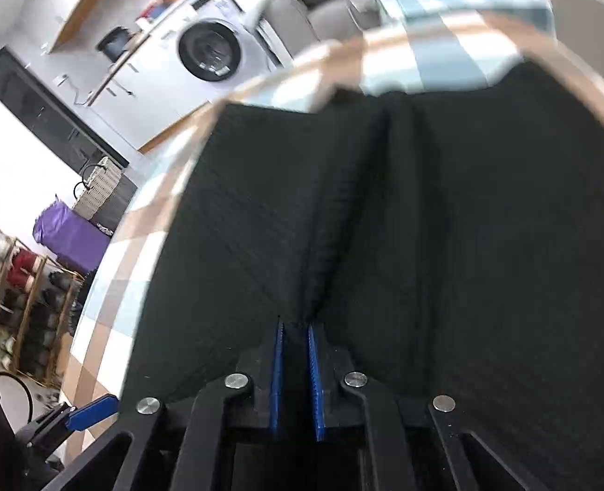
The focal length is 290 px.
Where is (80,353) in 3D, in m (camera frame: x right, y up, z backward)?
(-0.309, -0.150, -0.286)

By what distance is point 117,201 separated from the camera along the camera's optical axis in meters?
1.394

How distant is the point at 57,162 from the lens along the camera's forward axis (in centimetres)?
142.5

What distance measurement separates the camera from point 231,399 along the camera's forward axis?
0.065 m

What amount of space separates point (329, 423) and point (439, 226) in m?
0.125

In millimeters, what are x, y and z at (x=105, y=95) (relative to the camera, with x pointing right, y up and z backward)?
(-2054, 1609, -2152)

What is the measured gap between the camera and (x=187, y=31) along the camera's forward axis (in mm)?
1537

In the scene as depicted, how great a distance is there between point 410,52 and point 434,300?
1.077ft

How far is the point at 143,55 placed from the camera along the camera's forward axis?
5.770 ft

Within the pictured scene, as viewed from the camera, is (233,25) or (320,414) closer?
(320,414)

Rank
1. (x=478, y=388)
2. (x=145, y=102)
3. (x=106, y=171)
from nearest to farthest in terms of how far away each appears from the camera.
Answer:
(x=478, y=388)
(x=106, y=171)
(x=145, y=102)

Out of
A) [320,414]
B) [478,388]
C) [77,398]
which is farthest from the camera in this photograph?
[77,398]

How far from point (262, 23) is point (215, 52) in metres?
0.541

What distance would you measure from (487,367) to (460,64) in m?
0.300

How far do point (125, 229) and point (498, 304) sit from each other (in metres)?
0.475

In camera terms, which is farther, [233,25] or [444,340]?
[233,25]

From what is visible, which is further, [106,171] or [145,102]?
[145,102]

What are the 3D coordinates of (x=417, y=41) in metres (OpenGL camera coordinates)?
(0.166, 0.290, -0.301)

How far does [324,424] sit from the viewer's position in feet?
0.199

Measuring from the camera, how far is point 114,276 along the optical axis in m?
0.327

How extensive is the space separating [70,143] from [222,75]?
2327mm

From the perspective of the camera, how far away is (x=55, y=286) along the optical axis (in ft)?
3.934

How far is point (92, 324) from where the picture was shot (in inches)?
11.87
